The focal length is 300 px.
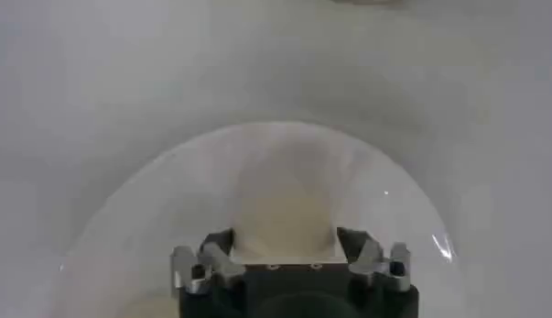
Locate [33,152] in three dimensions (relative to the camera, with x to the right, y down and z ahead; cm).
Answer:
(-16.8, -0.4, 20.2)

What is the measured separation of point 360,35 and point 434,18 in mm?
79

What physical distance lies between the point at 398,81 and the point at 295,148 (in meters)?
0.122

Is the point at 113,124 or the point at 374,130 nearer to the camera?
the point at 113,124

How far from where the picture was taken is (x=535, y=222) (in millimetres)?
288

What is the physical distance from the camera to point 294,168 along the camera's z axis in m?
0.222

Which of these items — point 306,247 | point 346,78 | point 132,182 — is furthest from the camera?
point 346,78

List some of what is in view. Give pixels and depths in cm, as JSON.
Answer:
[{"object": "baozi", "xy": [285, 207], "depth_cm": 22.3}]

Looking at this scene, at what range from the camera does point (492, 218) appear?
0.278 m

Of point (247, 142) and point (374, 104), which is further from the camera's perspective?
point (374, 104)

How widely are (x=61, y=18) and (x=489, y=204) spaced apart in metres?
0.387

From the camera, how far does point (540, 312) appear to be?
0.283 metres

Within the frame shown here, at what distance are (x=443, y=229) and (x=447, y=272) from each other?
0.122ft

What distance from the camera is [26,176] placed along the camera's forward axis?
7.90 inches

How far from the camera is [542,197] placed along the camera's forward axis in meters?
0.291

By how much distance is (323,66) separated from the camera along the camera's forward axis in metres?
0.252

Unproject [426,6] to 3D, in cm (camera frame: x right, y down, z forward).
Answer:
(13.9, -14.0, 27.7)

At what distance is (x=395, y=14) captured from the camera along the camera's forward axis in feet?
0.884
